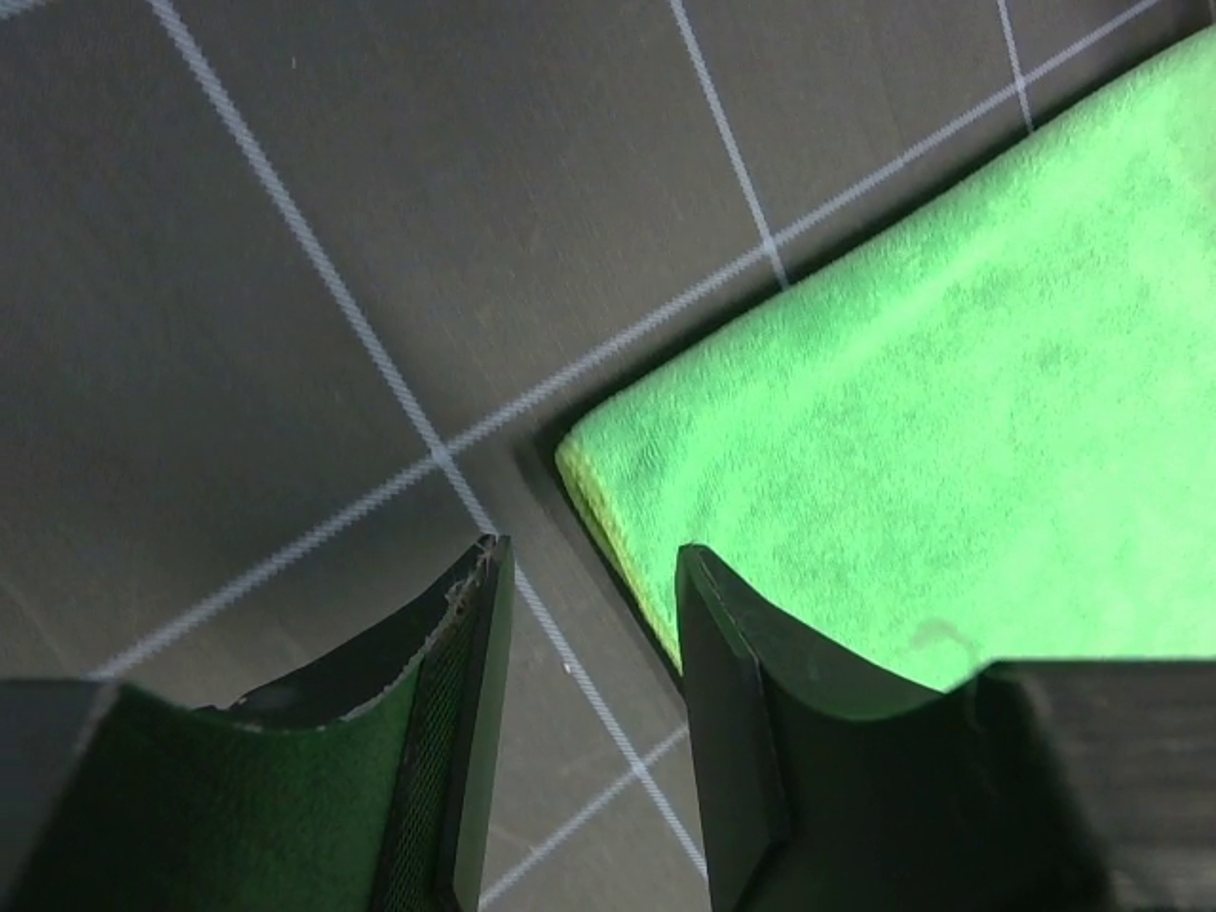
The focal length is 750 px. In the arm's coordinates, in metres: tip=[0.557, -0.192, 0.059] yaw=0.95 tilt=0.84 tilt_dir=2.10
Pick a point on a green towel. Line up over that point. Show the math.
Green towel: pixel (947, 447)
Where the gripper would land: (528, 514)
Gap right in the picture ≈ 0.144 m
Gap up in the picture ≈ 0.011 m
Picture right, in the arm's axes = (cos(yaw), sin(yaw)) = (cos(0.95), sin(0.95)) = (0.582, 0.813)
Picture up, in the arm's axes = (-sin(yaw), cos(yaw)) = (-0.813, 0.582)
Move = gap right × picture right + gap up × picture up = 0.144 × (0.582, 0.813) + 0.011 × (-0.813, 0.582) = (0.075, 0.123) m
Goal = tip + move = (0.557, -0.192) + (0.075, 0.123) = (0.632, -0.069) m
Distance to move = √(0.075² + 0.123²) = 0.144 m
Lined up before moving (within 0.02 m)? 0.144 ≥ 0.02, so no
